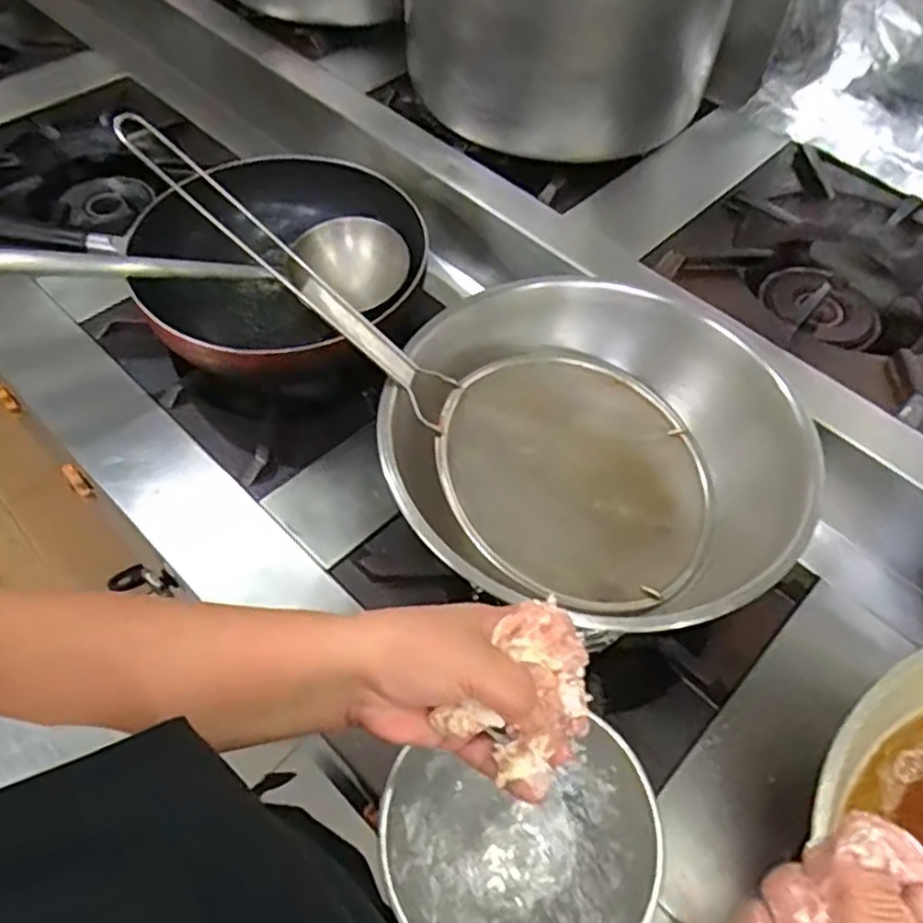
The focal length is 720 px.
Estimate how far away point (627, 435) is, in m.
0.503
